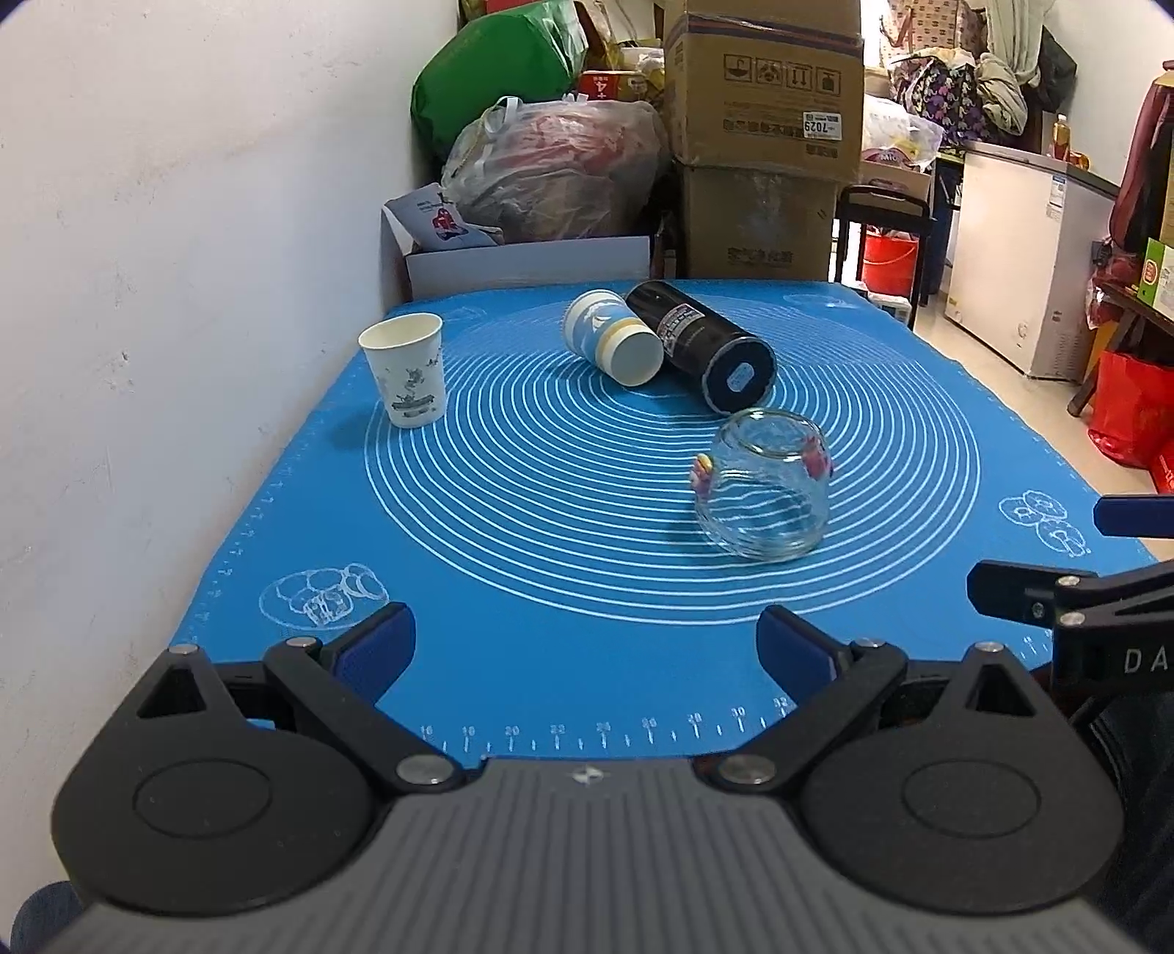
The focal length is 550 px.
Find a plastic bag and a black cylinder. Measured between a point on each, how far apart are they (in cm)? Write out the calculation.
Plastic bag: pixel (536, 170), depth ≈ 73.9 cm
Black cylinder: pixel (723, 362), depth ≈ 40.3 cm
Difference in the image plane ≈ 42.3 cm
Depth difference = 73.9 − 40.3 = 33.6 cm
Distance = √(difference in the image plane² + depth difference²) = √(42.3² + 33.6²) = 54.0 cm
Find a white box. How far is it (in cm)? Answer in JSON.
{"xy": [572, 260], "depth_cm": 74.7}
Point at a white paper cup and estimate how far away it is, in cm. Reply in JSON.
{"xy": [401, 349], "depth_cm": 39.3}
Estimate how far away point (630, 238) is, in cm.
73.2
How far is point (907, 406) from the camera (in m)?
0.440
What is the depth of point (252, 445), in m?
0.403
